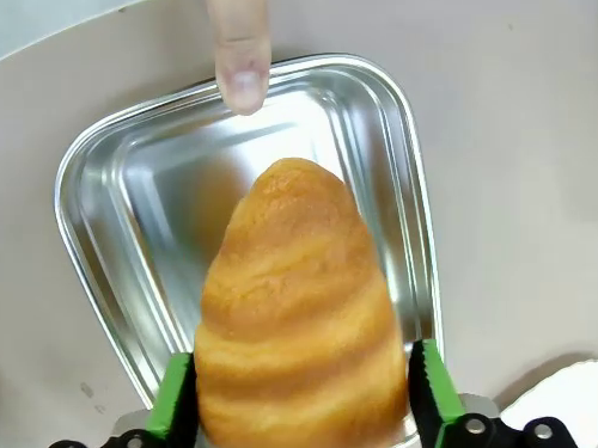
Q: Give me the depth of the bread located at (296, 329).
A: It's about 4.4 inches away.
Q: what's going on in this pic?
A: A gripper with black and green jaws has a golden-brown bread roll between them over a shiny metal tray, while a finger touches the tray's far edge.
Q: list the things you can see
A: A ridged golden-brown bread roll, a shiny metal tray, a fingertip, black and green gripper jaws, and part of a white object at the right edge.
Q: Camera-to-spot at pixel (538, 374) range?
A: 11.5 inches or so.
